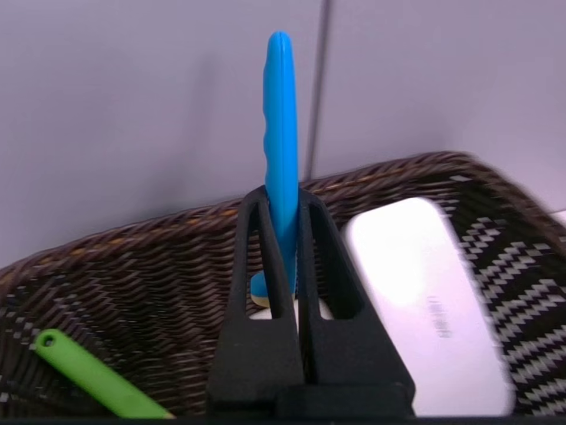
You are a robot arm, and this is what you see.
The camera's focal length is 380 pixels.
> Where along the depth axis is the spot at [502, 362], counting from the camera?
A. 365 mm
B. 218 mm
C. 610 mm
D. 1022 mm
B
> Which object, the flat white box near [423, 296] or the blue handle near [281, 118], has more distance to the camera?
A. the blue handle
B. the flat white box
B
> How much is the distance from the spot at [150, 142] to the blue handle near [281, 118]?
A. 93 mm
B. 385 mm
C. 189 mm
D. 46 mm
A
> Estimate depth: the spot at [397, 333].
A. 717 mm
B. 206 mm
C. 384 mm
B
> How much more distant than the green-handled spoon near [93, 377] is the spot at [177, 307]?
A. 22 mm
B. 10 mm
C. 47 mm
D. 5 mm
C
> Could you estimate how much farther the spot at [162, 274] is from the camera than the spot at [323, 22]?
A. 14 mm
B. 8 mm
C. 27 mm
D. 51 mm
D
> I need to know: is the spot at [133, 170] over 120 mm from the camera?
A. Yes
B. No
A
